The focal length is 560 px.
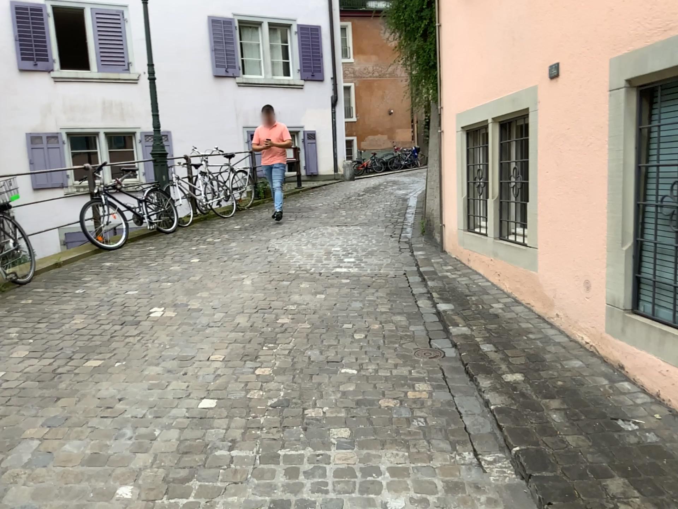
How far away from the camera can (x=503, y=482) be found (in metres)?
2.16

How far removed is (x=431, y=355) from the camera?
3340 millimetres

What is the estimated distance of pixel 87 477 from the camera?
2.22 m

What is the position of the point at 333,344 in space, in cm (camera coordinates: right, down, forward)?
(0, 57, 356)

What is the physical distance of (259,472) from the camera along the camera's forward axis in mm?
2250

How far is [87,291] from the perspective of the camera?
15.9 ft

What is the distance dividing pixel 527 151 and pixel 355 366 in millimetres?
1995

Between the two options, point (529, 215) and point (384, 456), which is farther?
point (529, 215)

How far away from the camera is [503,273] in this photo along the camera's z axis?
4.36 m

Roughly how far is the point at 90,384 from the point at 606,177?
2.93 metres

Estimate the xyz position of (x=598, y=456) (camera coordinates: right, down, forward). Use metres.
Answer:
(1.05, 0.80, 2.22)

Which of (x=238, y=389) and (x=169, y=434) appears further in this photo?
(x=238, y=389)

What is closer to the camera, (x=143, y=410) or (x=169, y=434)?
(x=169, y=434)

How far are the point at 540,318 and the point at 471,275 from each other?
125 cm

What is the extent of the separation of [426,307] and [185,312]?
1.81m

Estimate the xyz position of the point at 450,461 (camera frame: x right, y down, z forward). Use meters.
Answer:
(0.48, 0.85, 2.32)

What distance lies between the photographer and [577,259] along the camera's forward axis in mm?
3242

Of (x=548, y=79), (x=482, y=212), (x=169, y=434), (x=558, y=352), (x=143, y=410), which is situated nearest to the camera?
(x=169, y=434)

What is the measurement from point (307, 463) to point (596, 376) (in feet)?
5.12

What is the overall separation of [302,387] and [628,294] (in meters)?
1.72

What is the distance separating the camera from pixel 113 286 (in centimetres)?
500

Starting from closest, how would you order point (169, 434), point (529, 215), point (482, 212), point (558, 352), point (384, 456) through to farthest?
point (384, 456) < point (169, 434) < point (558, 352) < point (529, 215) < point (482, 212)

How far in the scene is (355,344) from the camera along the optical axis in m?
3.55
